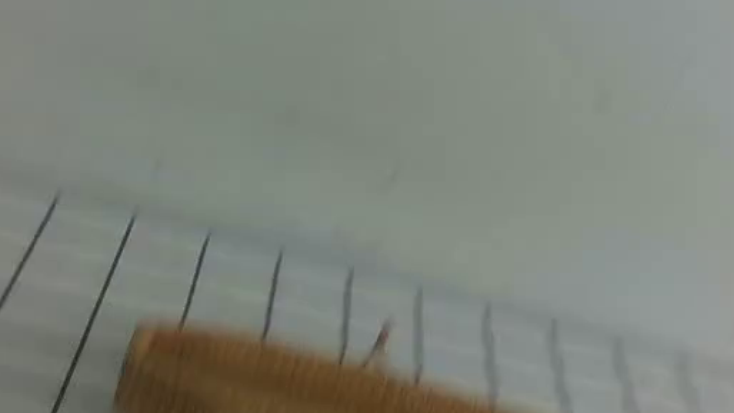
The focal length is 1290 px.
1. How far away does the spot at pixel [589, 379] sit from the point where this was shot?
The spot at pixel [589, 379] sits about 791 mm away.
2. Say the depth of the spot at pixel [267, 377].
The camera is 607 mm from the spot at pixel [267, 377].
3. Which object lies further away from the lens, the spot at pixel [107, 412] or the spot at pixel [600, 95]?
The spot at pixel [600, 95] is further.
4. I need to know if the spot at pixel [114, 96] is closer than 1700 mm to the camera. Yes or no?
Yes.
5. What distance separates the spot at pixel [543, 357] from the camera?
About 800 mm from the camera.
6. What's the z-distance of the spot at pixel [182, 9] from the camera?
About 740 mm.
